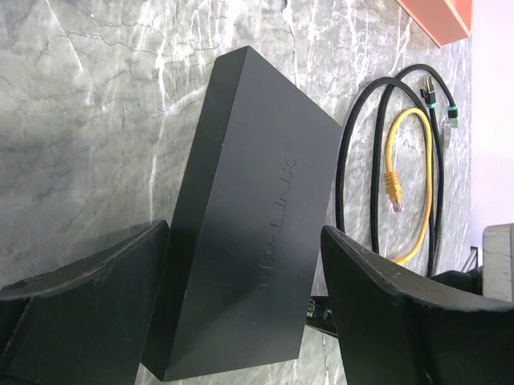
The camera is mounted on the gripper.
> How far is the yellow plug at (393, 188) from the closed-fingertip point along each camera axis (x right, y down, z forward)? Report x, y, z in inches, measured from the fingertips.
(6.1, -0.9, 7.4)
